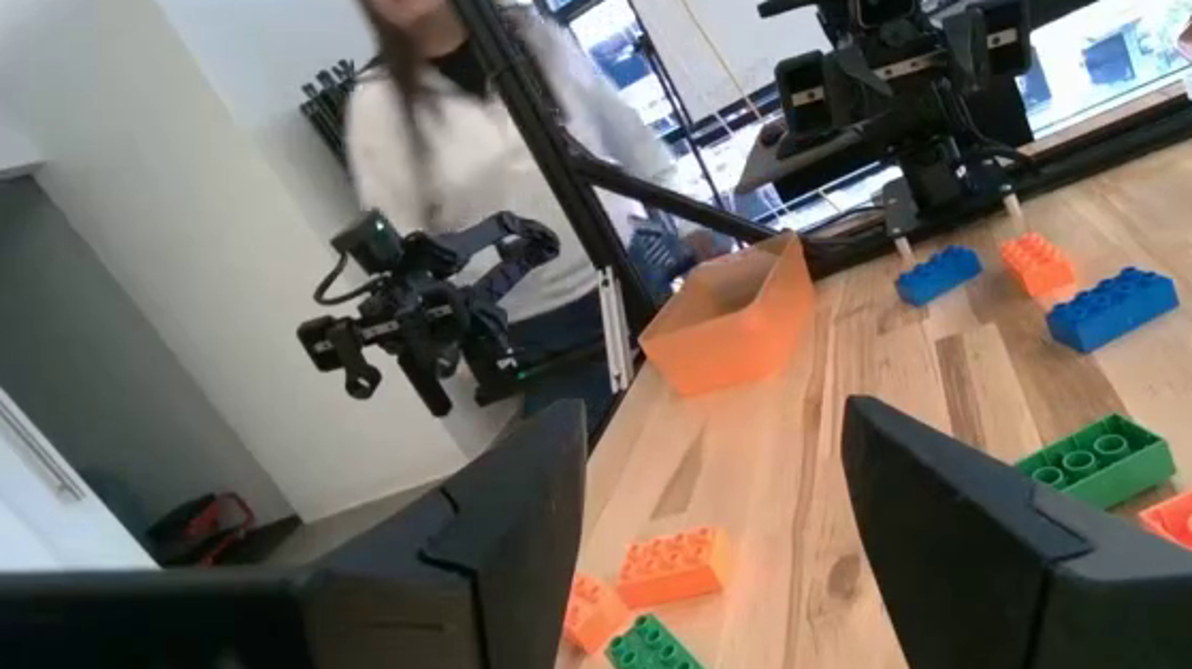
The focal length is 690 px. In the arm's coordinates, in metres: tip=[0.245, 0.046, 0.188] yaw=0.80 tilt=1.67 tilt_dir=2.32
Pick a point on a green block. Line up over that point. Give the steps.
Green block: pixel (1109, 463)
Where the gripper would land: below the picture
Error right in the picture ≈ 0.130 m
Error up in the picture ≈ 0.182 m
Picture right, in the arm's axes = (cos(yaw), sin(yaw)) = (cos(0.80), sin(0.80)) = (0.697, 0.717)
Picture up, in the arm's axes = (-sin(yaw), cos(yaw)) = (-0.717, 0.697)
Move = error right × picture right + error up × picture up = 0.130 × (0.697, 0.717) + 0.182 × (-0.717, 0.697) = (-0.040, 0.220) m
New position = tip + move = (0.245, 0.046) + (-0.040, 0.220) = (0.205, 0.266) m
Length of the move = √((-0.040)² + 0.220²) = 0.224 m
Lined up before the move (within 0.02 m)? 0.224 ≥ 0.02, so no
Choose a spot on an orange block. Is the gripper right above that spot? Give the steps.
Orange block: pixel (674, 569)
Where the gripper would land: below the picture
Error right in the picture ≈ -0.087 m
Error up in the picture ≈ 0.243 m
Picture right, in the arm's axes = (cos(yaw), sin(yaw)) = (cos(0.80), sin(0.80)) = (0.697, 0.717)
Picture up, in the arm's axes = (-sin(yaw), cos(yaw)) = (-0.717, 0.697)
Move = error right × picture right + error up × picture up = -0.087 × (0.697, 0.717) + 0.243 × (-0.717, 0.697) = (-0.235, 0.107) m
New position = tip + move = (0.245, 0.046) + (-0.235, 0.107) = (0.010, 0.153) m
Length of the move = √((-0.235)² + 0.107²) = 0.258 m
Lined up (within 0.02 m)? 0.258 ≥ 0.02, so no
